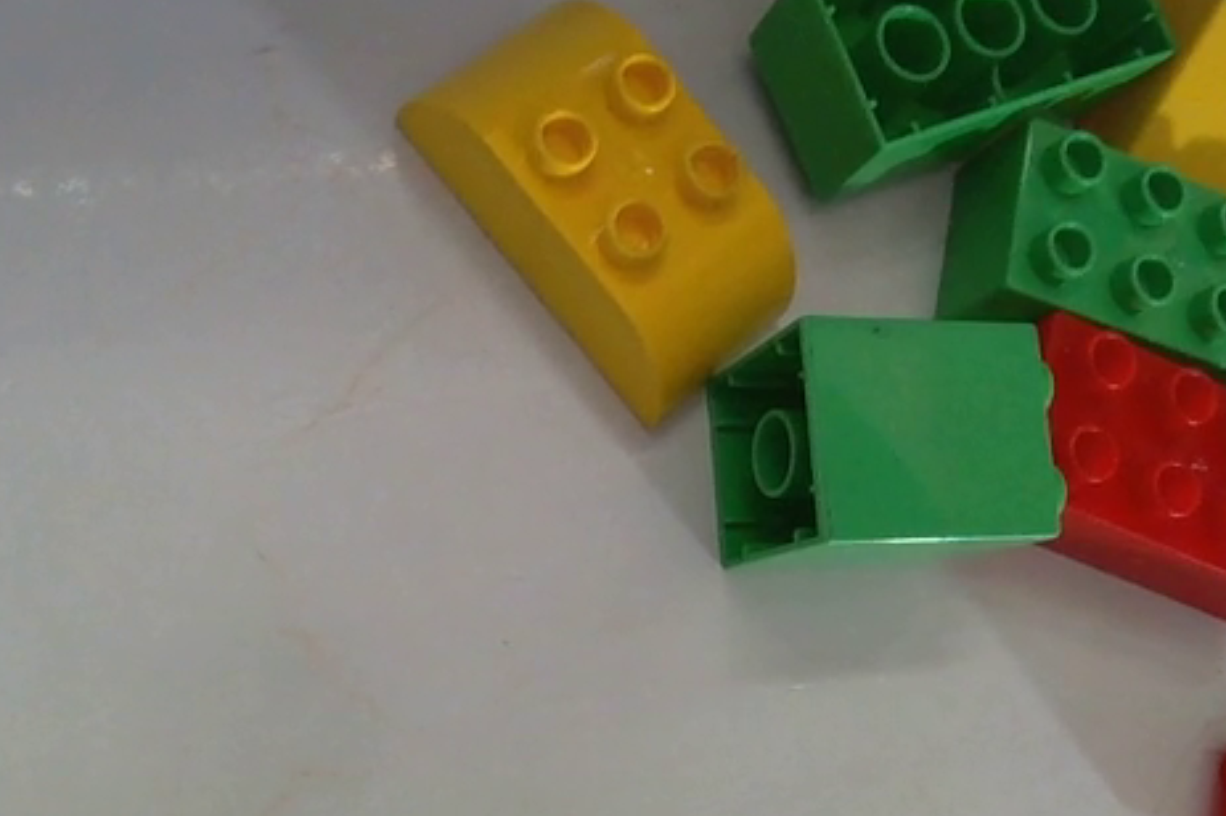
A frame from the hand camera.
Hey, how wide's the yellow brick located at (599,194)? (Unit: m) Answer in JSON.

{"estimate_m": 0.04}

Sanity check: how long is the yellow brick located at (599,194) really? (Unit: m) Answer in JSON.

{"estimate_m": 0.06}

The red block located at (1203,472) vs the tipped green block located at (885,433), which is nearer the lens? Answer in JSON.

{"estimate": "tipped green block"}

